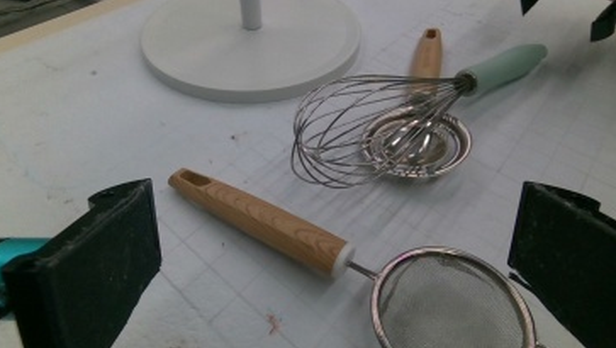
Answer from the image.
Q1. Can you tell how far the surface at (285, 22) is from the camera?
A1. 36.0 cm.

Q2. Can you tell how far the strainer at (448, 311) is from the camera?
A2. 19.2 cm.

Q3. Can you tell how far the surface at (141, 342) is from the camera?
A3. 17.6 cm.

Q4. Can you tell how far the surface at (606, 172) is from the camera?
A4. 26.1 cm.

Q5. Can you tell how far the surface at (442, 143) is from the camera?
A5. 25.7 cm.

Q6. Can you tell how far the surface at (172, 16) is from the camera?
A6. 36.3 cm.

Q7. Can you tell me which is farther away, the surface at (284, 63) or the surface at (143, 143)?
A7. The surface at (284, 63).

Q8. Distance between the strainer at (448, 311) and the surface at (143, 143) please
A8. 22.4 cm.

